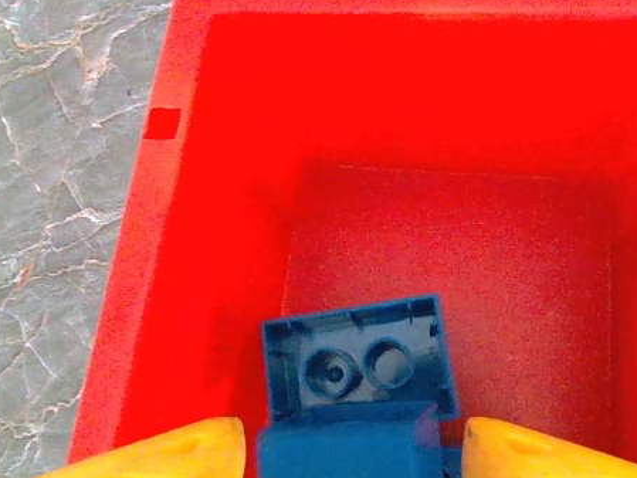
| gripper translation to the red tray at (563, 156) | 0.06 m to the right, 0.03 m up, 0.08 m forward. |
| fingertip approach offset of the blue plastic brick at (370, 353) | 0.05 m. |
